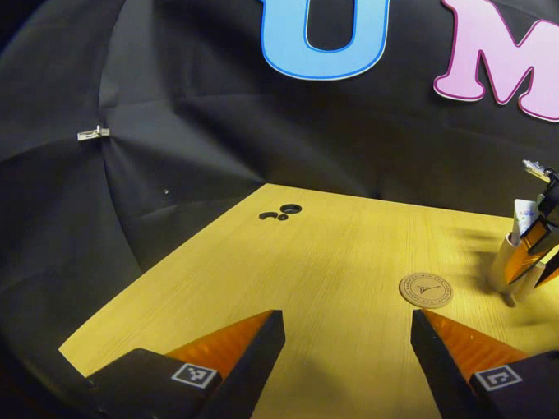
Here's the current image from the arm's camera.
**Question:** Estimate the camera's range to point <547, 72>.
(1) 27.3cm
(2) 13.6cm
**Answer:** 1

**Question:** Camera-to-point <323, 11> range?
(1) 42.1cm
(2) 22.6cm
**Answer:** 1

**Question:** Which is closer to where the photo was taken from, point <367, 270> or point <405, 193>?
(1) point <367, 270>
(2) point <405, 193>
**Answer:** 1

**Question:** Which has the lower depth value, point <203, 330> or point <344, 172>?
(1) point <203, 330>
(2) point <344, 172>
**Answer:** 1

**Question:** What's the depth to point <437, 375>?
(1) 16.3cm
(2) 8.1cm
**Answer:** 2

